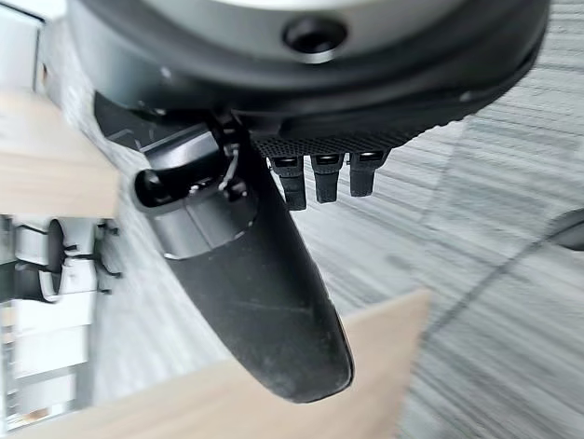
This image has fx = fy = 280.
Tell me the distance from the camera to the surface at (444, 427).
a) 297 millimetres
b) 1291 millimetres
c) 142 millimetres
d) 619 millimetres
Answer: d
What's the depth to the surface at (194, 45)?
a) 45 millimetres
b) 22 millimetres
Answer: a
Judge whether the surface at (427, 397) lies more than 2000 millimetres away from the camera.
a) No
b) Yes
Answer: a
